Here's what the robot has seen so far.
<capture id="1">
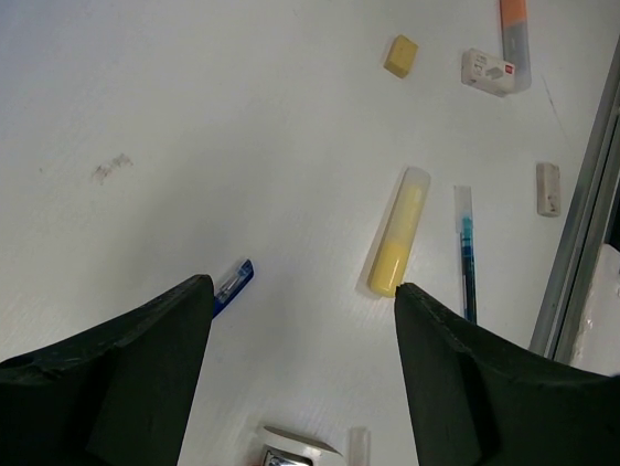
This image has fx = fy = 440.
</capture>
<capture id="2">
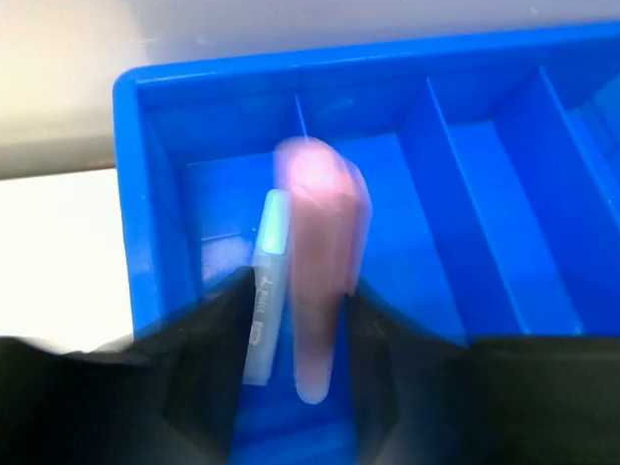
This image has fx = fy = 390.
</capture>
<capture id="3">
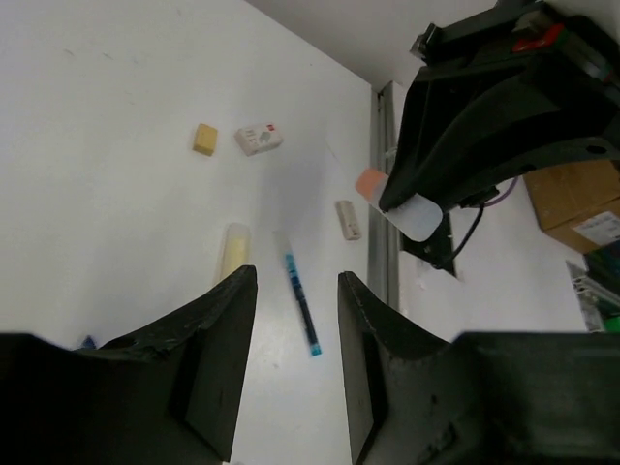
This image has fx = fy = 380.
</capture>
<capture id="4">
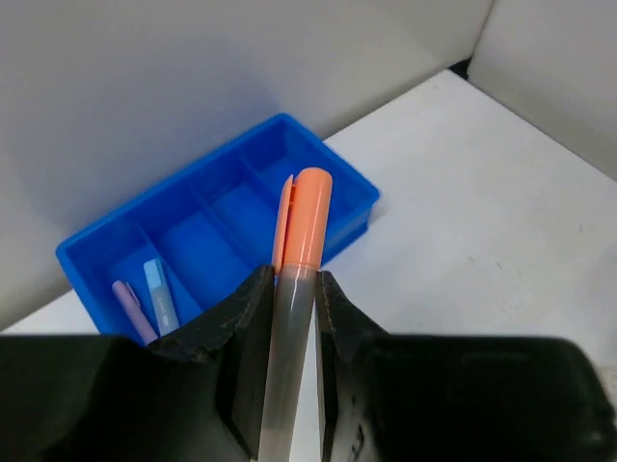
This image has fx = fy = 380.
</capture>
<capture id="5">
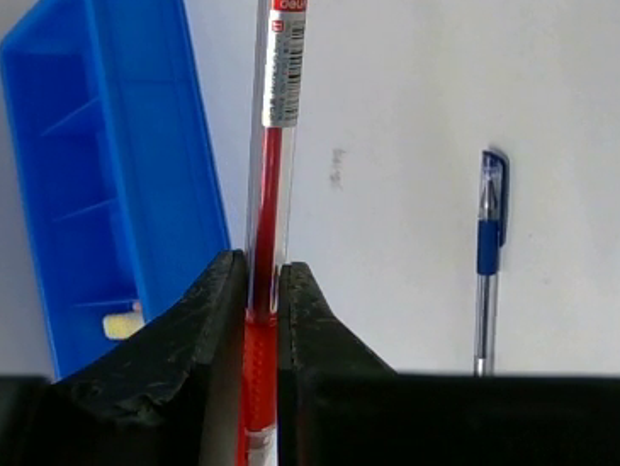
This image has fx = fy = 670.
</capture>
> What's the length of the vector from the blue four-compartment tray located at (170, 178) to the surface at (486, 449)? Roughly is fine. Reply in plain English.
The distance separating the blue four-compartment tray located at (170, 178) and the surface at (486, 449) is roughly 19 inches.
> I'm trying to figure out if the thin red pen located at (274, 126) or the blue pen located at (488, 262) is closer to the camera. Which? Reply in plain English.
Of the blue pen located at (488, 262) and the thin red pen located at (274, 126), the one nearer the lens is the thin red pen.
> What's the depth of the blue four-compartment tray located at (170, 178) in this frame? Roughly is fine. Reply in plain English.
The blue four-compartment tray located at (170, 178) appears at a camera distance of 20 inches.
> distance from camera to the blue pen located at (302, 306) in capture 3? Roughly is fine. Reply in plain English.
From the lens, the blue pen located at (302, 306) in capture 3 is about 16 inches away.
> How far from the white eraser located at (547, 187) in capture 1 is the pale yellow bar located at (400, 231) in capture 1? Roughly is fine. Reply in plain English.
The Euclidean distance from the pale yellow bar located at (400, 231) in capture 1 to the white eraser located at (547, 187) in capture 1 measures 7 inches.
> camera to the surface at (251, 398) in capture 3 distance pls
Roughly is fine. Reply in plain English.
Relative to the camera, the surface at (251, 398) in capture 3 sits at a depth of 13 inches.
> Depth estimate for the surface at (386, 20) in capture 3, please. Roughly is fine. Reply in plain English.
The surface at (386, 20) in capture 3 has a depth from the camera of 26 inches.
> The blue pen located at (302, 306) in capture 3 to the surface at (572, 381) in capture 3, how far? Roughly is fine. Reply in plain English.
As the crow flies, the blue pen located at (302, 306) in capture 3 to the surface at (572, 381) in capture 3 is 15 inches.
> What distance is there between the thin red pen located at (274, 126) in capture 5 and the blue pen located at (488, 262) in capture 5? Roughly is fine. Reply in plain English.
The actual distance between the thin red pen located at (274, 126) in capture 5 and the blue pen located at (488, 262) in capture 5 is close to 10 inches.
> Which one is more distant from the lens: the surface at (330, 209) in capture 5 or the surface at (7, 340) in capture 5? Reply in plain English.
When the surface at (330, 209) in capture 5 and the surface at (7, 340) in capture 5 are compared by camera distance, the farther is the surface at (7, 340) in capture 5.
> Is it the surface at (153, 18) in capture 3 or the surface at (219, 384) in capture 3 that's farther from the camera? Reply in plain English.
Between the surface at (153, 18) in capture 3 and the surface at (219, 384) in capture 3, the one lying at greater depth is the surface at (153, 18) in capture 3.
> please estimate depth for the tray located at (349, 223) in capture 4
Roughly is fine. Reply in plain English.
The camera sees the tray located at (349, 223) in capture 4 at a depth of 18 inches.
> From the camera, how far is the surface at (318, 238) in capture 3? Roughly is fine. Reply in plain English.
The surface at (318, 238) in capture 3 sits 18 inches from the camera.
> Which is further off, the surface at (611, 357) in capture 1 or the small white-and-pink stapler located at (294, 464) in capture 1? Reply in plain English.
Of the surface at (611, 357) in capture 1 and the small white-and-pink stapler located at (294, 464) in capture 1, the more remote from the camera is the surface at (611, 357) in capture 1.
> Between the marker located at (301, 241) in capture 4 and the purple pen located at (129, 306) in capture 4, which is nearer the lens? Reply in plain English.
Comparing how far the purple pen located at (129, 306) in capture 4 and the marker located at (301, 241) in capture 4 are from the camera, the nearer is the marker.
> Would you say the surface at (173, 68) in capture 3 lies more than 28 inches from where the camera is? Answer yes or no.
no
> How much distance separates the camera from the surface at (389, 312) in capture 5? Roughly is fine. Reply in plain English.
From the lens, the surface at (389, 312) in capture 5 is about 17 inches away.
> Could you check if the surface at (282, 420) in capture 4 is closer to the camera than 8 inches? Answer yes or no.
yes
